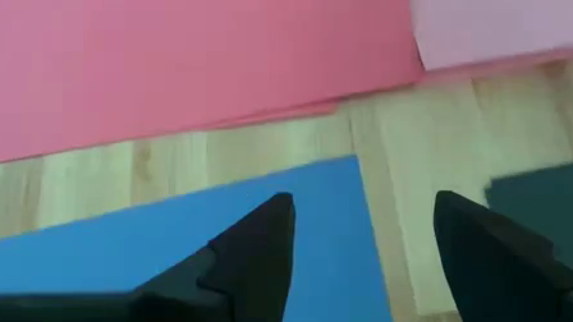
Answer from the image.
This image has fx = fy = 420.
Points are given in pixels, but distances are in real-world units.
The segment joining pixel (157, 198) and pixel (463, 199) has a length of 16.1 cm.
The distance from the camera to pixel (463, 199) comes out to 9.6 cm.
distance from pixel (36, 156) to pixel (416, 13) is roughly 22.5 cm
Going straight from pixel (180, 284) to pixel (169, 138) covers 17.2 cm.
From the viewpoint of this photo, pixel (36, 156) is 25.3 cm away.
The estimated depth of pixel (180, 284) from the camera is 6.2 cm.
